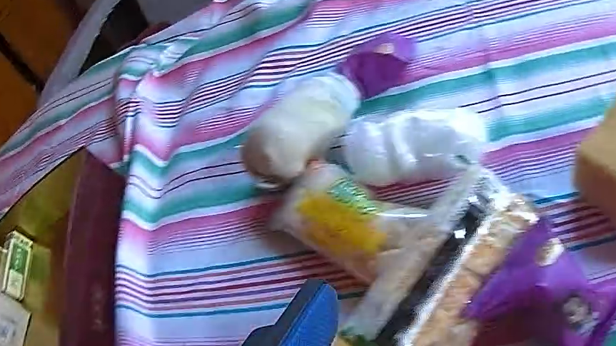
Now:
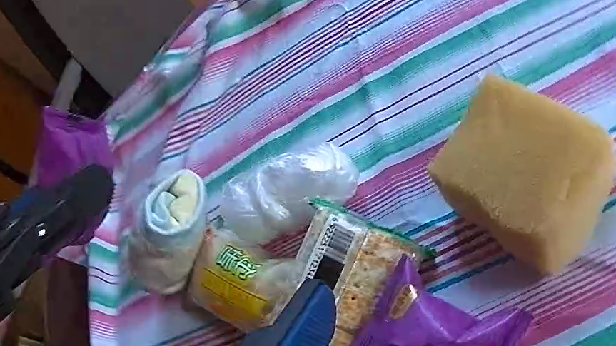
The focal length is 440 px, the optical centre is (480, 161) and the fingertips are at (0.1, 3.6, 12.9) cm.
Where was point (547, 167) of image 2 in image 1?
out of view
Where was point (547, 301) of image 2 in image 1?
out of view
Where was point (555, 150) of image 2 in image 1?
out of view
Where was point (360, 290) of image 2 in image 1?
[495, 241]
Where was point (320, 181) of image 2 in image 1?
[458, 142]
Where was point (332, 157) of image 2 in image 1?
[474, 123]
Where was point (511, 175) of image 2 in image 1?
out of view
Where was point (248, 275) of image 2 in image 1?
[367, 210]
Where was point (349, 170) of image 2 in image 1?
[484, 139]
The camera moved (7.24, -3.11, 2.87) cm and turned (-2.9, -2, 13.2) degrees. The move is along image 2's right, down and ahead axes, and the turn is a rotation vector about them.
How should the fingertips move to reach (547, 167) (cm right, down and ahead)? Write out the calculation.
Same point in image 1: out of view, so can't triangulate
Estimated depth ≈ 16.2 cm
Right of the camera = (x − centre x) × depth / focal length = (547 − 480) × 16.2 / 440 = 2.5 cm
Down from the camera = (y − centre y) × depth / focal length = (167 − 161) × 16.2 / 440 = 0.2 cm
From the fingertips = (right, down, depth) − fingertips = (2.5, 0.2, 16.2) − (0.1, 3.6, 12.9) = (2.4, -3.4, 3.3) cm
Between the fingers? no
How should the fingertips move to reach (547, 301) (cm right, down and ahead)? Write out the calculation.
Same point in image 1: out of view, so can't triangulate
Estimated depth ≈ 17.3 cm
Right of the camera ≈ 2.7 cm
Down from the camera ≈ 5.8 cm
From the fingertips = (right, down, depth) − fingertips = (2.7, 5.8, 17.3) − (0.1, 3.6, 12.9) = (2.6, 2.2, 4.4) cm
Between the fingers? no
